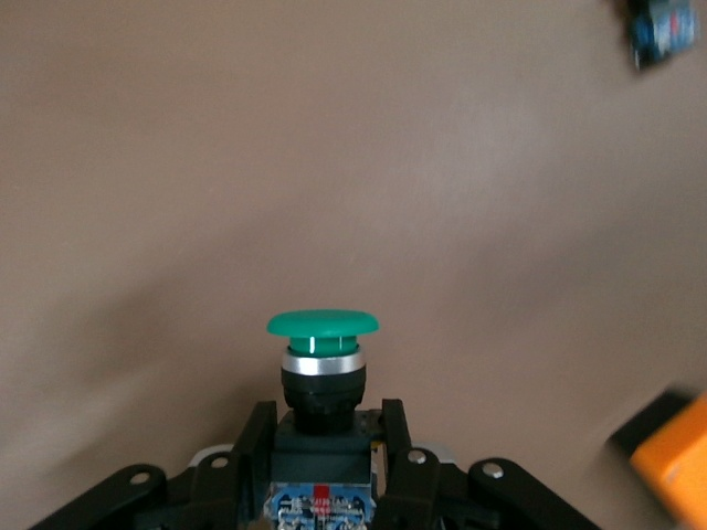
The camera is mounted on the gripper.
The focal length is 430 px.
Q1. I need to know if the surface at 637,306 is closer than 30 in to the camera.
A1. Yes.

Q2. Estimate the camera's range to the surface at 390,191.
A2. Approximately 14.0 in.

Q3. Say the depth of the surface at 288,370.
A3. Around 5.6 in.

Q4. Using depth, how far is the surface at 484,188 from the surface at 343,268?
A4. About 5.3 in.

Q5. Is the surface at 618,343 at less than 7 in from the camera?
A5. No.

